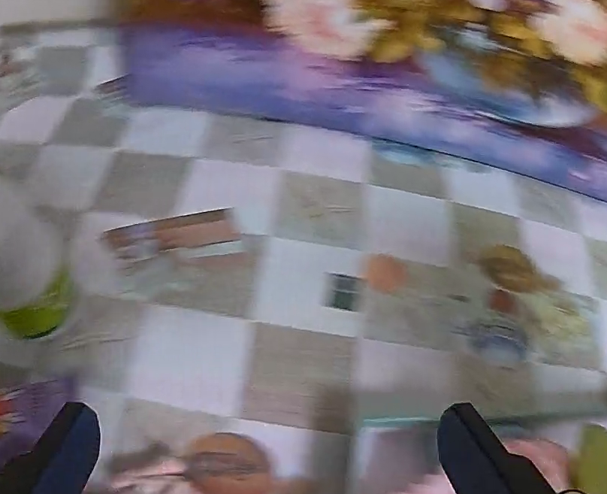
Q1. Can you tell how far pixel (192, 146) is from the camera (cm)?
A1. About 35.0 centimeters.

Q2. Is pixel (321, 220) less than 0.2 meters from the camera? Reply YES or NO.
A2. NO.

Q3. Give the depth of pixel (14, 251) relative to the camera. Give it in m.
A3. About 0.186 meters.

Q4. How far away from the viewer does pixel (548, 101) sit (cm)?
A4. About 33.5 centimeters.

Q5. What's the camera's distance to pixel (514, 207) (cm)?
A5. About 35.9 centimeters.

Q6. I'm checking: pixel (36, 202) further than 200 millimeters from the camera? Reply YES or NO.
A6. YES.

